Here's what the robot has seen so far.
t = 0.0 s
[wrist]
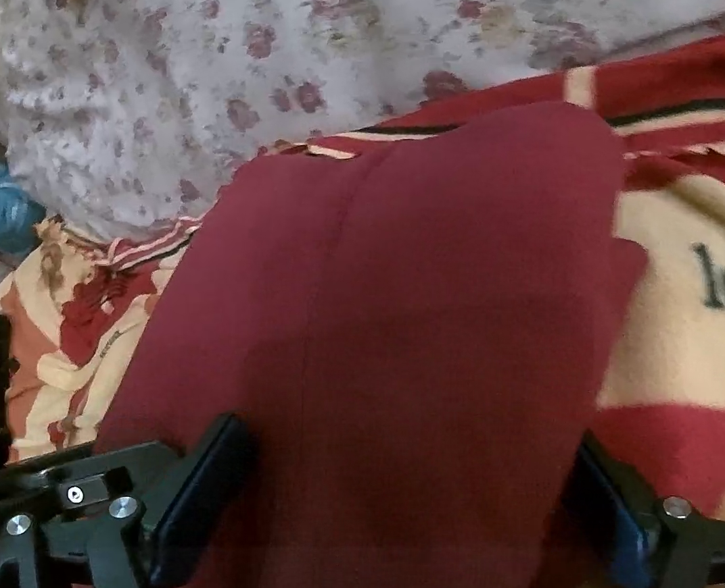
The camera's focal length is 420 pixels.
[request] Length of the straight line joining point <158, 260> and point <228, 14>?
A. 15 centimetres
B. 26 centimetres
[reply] B
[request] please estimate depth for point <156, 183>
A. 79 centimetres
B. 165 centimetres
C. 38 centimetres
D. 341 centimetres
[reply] C
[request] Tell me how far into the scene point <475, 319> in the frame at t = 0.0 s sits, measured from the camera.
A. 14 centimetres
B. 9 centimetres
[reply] B
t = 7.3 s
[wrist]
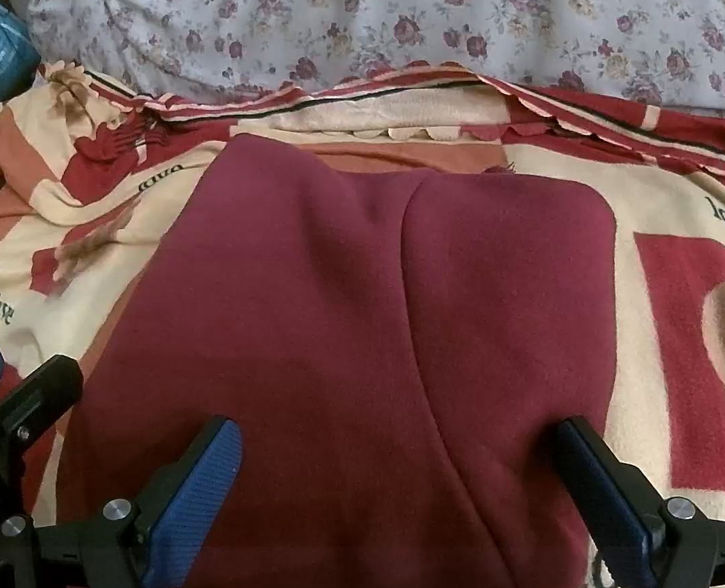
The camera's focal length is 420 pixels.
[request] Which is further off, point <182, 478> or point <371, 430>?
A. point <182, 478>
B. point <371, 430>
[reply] B
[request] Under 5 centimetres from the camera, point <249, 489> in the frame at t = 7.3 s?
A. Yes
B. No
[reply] B
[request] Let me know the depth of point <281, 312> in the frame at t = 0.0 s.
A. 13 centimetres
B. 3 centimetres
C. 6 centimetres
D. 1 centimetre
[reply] A
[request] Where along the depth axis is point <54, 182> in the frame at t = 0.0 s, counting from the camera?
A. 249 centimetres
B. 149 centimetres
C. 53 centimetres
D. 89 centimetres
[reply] C
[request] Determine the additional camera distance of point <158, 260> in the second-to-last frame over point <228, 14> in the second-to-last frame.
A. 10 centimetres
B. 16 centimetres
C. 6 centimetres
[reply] B
